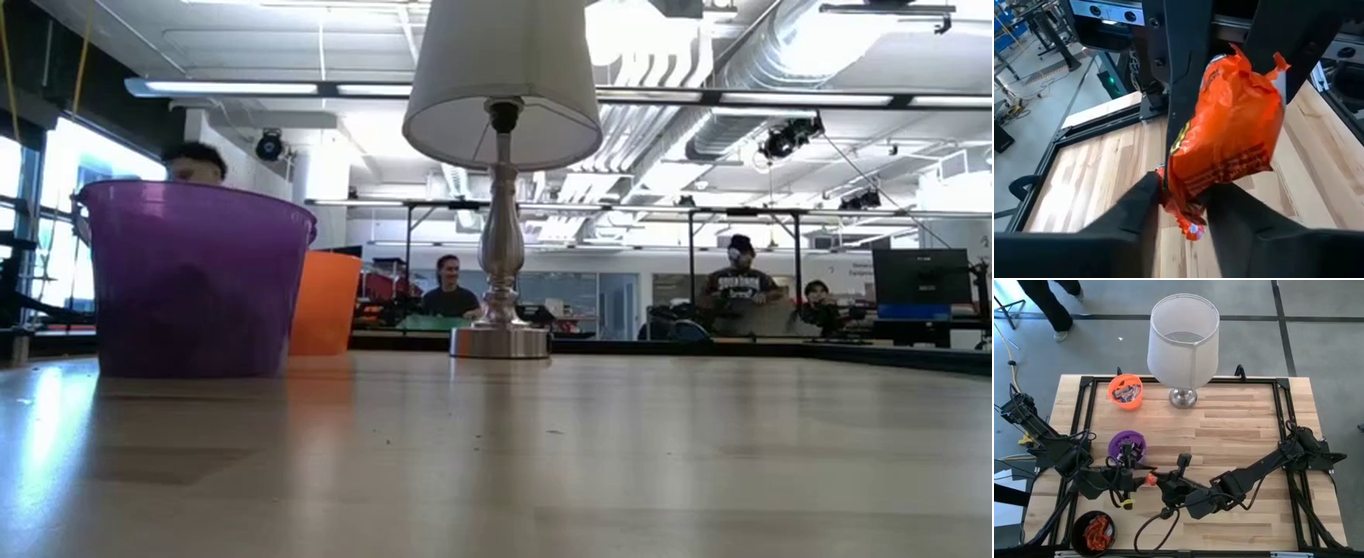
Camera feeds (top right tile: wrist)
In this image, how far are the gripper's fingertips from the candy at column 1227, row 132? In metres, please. 0.049
